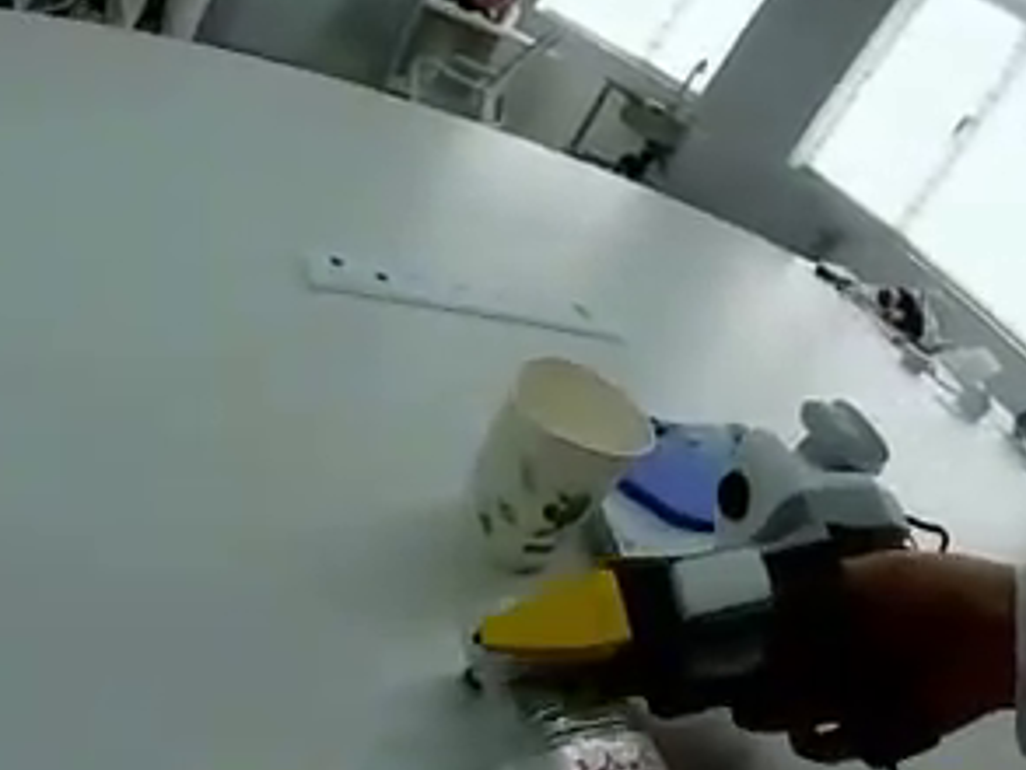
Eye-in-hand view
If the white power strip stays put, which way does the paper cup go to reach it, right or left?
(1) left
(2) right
(1) left
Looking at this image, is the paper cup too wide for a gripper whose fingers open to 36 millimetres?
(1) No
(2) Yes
(2) Yes
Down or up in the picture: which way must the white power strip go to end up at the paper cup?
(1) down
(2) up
(1) down
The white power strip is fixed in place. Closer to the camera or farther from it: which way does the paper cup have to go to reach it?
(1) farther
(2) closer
(1) farther
